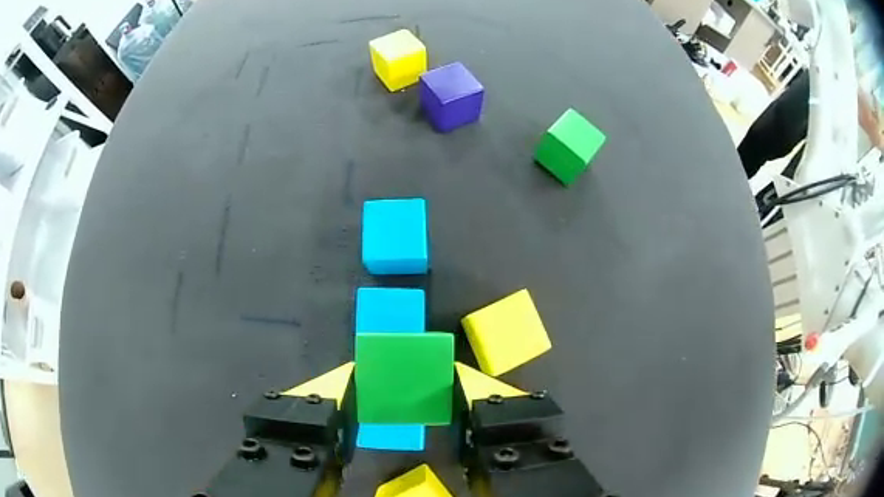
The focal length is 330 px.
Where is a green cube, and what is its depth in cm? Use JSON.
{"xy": [404, 369], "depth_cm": 9.8}
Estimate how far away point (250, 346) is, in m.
0.168
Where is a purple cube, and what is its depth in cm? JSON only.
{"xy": [452, 96], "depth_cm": 17.8}
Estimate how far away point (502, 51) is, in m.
0.230
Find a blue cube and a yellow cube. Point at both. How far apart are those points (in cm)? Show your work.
Blue cube: pixel (394, 222), depth ≈ 15.4 cm
Yellow cube: pixel (507, 336), depth ≈ 13.5 cm
Difference across the image ≈ 7.2 cm
Depth difference = 15.4 - 13.5 = 1.9 cm
Straight-line distance = √(difference across the image² + depth difference²) = √(7.2² + 1.9²) = 7.4 cm
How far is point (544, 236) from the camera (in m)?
0.179
